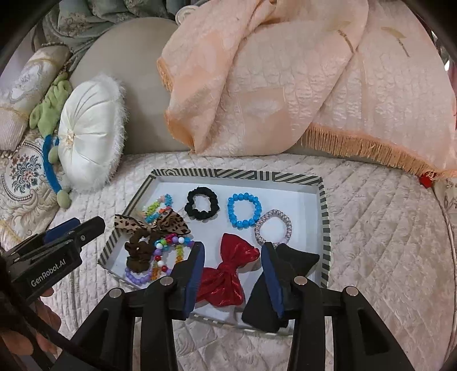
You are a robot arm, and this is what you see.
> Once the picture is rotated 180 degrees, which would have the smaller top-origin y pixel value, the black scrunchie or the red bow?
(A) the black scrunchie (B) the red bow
B
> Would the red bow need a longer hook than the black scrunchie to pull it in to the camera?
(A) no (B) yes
A
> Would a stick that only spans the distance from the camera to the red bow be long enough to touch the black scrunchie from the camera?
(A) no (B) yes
A
